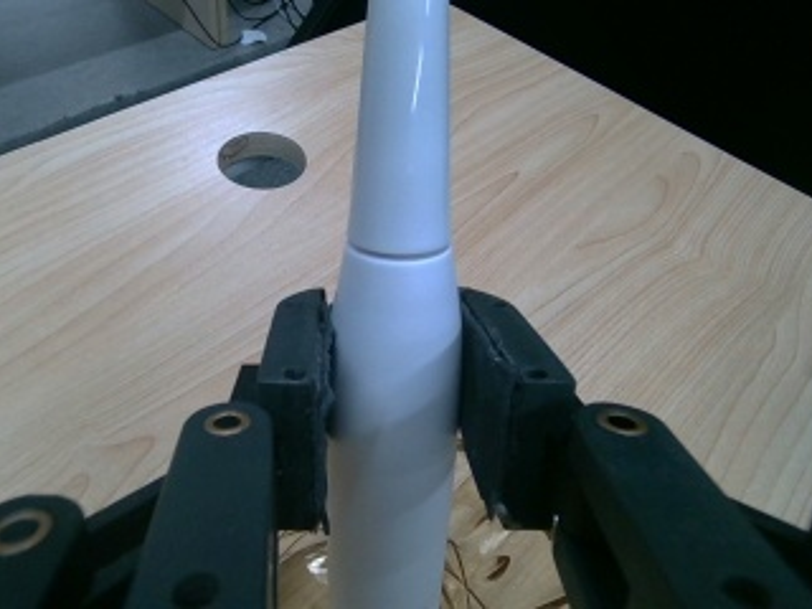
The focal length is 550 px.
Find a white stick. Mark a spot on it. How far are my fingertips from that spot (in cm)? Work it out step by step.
Where the fingertips would meet: pixel (379, 341), depth ≈ 11.4 cm
White stick: pixel (397, 298), depth ≈ 8.8 cm
Forward = object depth - fingertip depth = 8.8 - 11.4 = -2.6 cm
Right of the fingertips ≈ 0.1 cm
Down from the fingertips ≈ -0.9 cm
Straight-line distance = √(forward² + right² + down²) = √((-2.6)² + 0.1² + (-0.9)²) = 2.8 cm
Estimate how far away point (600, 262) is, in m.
0.285
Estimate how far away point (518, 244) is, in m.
0.287
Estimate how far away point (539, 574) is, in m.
0.187
